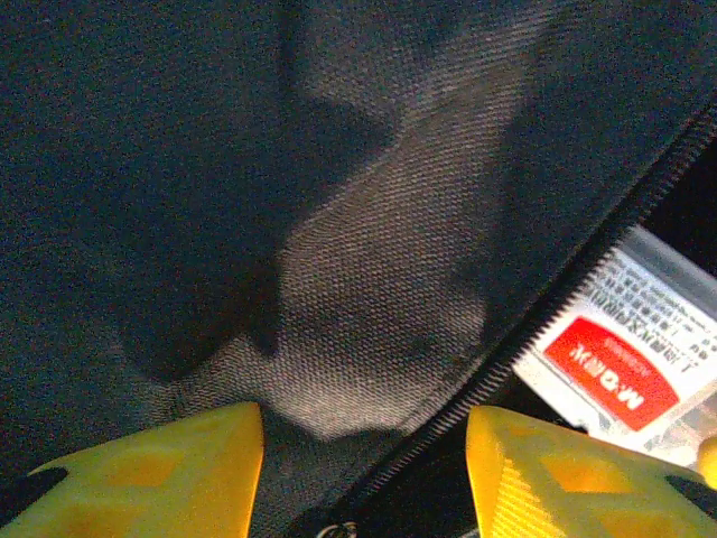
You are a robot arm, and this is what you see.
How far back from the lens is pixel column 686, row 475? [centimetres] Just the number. 6.3
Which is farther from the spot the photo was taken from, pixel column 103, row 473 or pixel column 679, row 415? pixel column 679, row 415
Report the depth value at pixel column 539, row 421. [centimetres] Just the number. 8.0
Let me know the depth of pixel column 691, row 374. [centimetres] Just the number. 8.3
